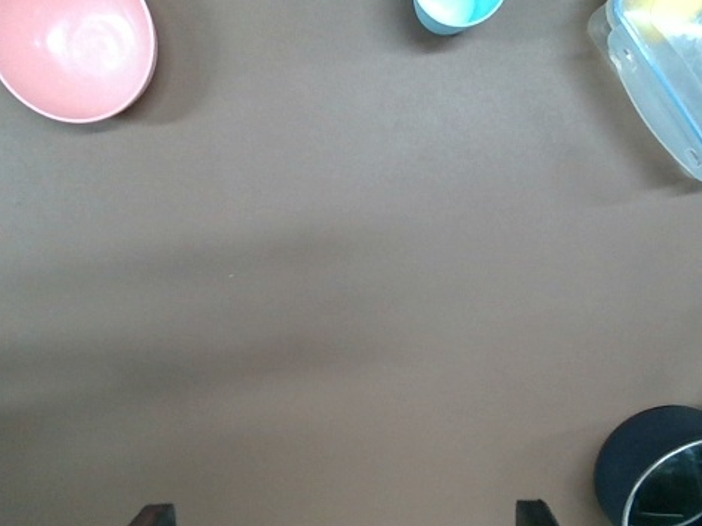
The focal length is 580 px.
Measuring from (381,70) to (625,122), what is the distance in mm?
235

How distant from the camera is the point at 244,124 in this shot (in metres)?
0.546

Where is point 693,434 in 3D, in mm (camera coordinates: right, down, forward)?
(325, 162, 514)

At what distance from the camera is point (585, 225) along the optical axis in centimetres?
55.2

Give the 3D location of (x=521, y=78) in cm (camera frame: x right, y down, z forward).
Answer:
(15.7, -17.1, 53.2)

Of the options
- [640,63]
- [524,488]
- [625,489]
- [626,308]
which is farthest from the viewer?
[524,488]

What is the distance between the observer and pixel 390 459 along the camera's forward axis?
59.8 cm

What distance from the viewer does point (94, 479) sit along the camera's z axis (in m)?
0.610

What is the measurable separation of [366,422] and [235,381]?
0.141m

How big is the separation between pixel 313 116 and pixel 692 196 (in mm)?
374

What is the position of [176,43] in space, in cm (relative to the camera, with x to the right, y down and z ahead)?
(-15.5, -19.5, 53.6)

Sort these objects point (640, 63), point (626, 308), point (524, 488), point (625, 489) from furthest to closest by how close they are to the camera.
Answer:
point (524, 488) > point (626, 308) > point (625, 489) > point (640, 63)

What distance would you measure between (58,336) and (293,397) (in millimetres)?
240

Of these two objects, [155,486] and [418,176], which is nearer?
[418,176]

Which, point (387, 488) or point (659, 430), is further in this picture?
point (387, 488)

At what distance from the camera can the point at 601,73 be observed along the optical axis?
52.9cm

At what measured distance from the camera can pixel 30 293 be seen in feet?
1.895

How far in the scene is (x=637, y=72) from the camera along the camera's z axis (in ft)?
1.590

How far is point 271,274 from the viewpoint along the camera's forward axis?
568mm

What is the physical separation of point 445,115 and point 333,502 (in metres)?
0.417

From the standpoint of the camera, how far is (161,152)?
55.2 cm

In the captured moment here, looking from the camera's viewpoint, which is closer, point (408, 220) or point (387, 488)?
point (408, 220)

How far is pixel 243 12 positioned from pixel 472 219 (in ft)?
0.915
